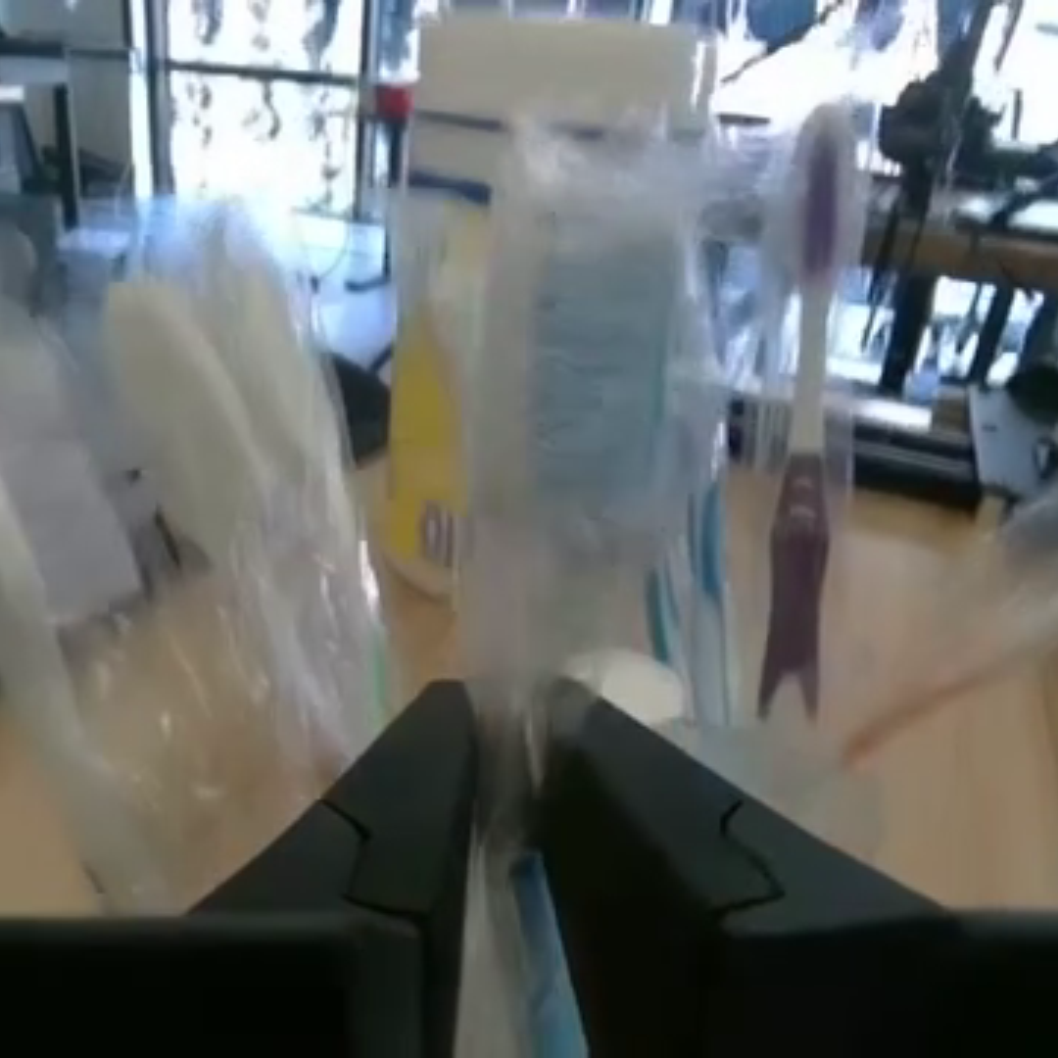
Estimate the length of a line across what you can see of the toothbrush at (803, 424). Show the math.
Actual size ~ 11.6 cm
Opposite edges: (780, 685), (831, 108)
Apparent size = sqrt((831 - 780)**2 + (685 - 108)**2) = 579 px
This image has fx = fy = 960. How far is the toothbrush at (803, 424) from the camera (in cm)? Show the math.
Depth = focal length * actual size / apparent size = 960 * 11.6 / 579 = 19.2 cm
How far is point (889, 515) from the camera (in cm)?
49.7
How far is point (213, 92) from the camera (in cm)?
480.7
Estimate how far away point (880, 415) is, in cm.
60.8
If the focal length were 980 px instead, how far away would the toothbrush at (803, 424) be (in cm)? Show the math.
Depth = focal length * actual size / apparent size = 980 * 11.6 / 579 = 19.6 cm
